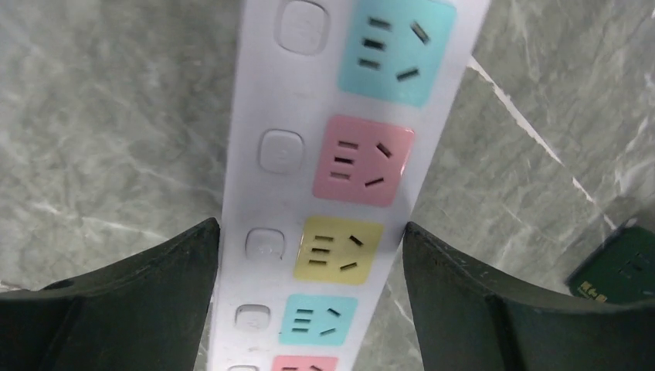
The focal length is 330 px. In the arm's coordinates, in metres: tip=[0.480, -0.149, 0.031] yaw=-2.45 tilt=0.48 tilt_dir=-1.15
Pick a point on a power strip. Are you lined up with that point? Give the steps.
Power strip: at (351, 65)
Spot straight below the gripper: (312, 226)
Gap right in the image ≈ 0.012 m
Gap up in the image ≈ 0.069 m
Image right, in the arm's axes = (cos(yaw), sin(yaw)) = (cos(-2.45), sin(-2.45)) = (-0.770, -0.638)
Image up, in the arm's axes = (-sin(yaw), cos(yaw)) = (0.638, -0.770)
Move = gap right * image right + gap up * image up = 0.012 * (-0.770, -0.638) + 0.069 * (0.638, -0.770) = (0.035, -0.061) m
New position = tip + move = (0.480, -0.149) + (0.035, -0.061) = (0.515, -0.210) m
Length of the move = sqrt(0.035^2 + (-0.061)^2) = 0.070 m
Lined up (within 0.02 m)? 0.070 >= 0.02, so no
